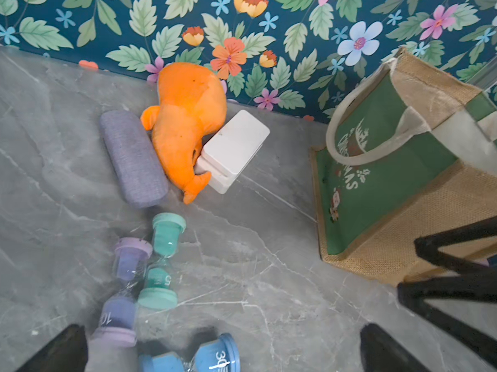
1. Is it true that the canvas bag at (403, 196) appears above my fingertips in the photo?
Yes.
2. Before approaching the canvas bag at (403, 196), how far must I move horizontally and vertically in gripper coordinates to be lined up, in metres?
Right by 0.220 m, down by 0.088 m.
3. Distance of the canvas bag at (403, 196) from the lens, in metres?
0.349 m.
